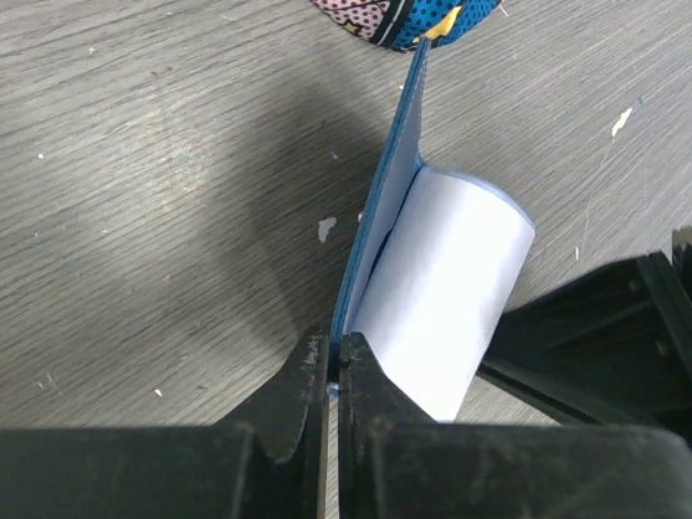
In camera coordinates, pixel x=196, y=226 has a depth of 172 mm.
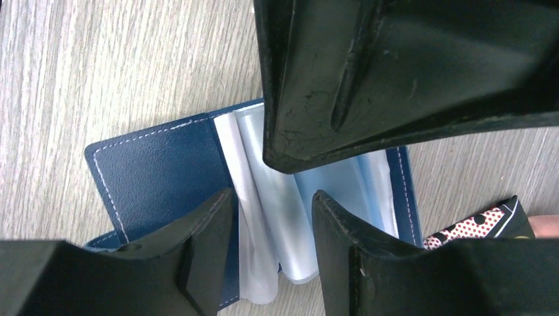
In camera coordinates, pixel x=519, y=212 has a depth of 193 mm.
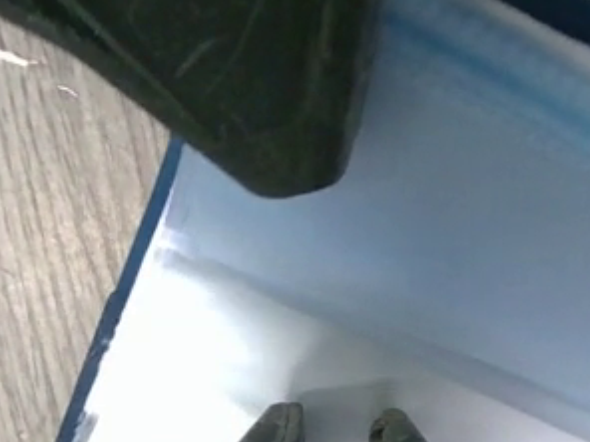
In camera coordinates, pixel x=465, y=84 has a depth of 84 mm.
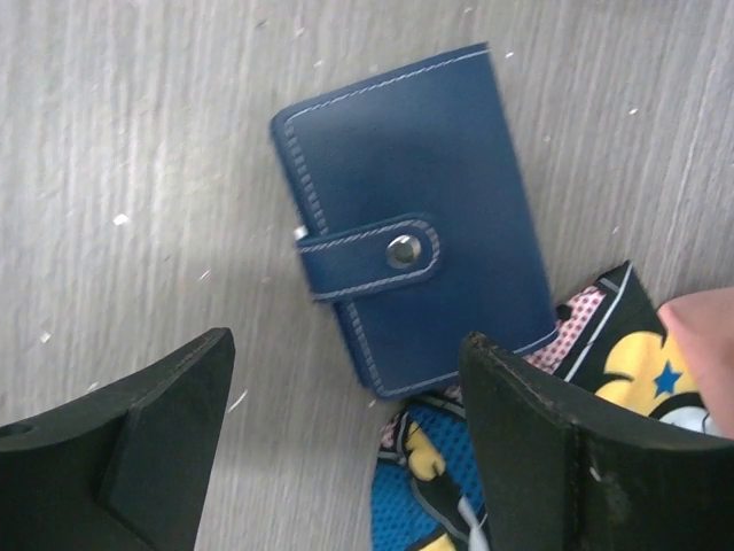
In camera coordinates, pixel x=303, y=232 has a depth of 175 mm.
